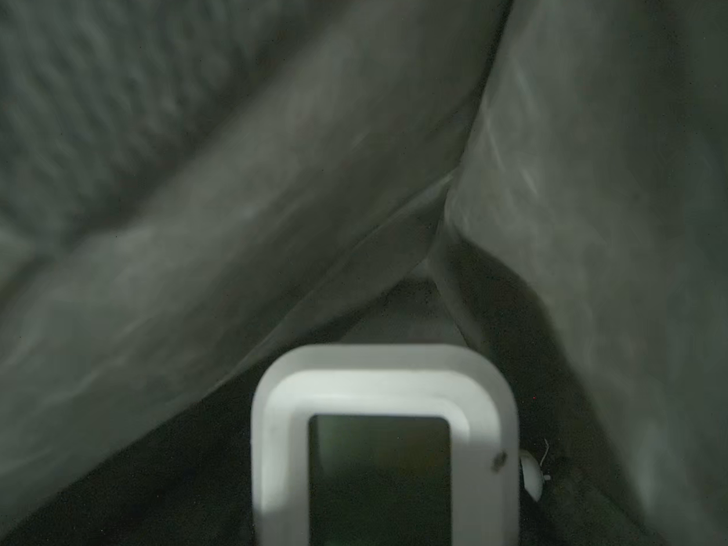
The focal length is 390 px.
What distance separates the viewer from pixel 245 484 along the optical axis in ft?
0.287

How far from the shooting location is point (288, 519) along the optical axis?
2.72 inches

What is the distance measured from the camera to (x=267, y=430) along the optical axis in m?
0.071

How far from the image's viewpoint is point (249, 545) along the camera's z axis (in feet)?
0.257

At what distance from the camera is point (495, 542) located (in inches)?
2.91

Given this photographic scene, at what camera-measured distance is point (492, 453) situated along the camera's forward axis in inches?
2.89

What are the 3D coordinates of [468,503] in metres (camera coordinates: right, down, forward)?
(0.020, 0.041, 0.075)

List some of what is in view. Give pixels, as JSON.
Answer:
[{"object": "alarm clock", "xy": [383, 488]}]

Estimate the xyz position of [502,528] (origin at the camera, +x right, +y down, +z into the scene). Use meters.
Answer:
(0.026, 0.045, 0.074)

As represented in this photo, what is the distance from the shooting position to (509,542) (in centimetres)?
7.4

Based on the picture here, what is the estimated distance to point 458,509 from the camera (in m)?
0.075
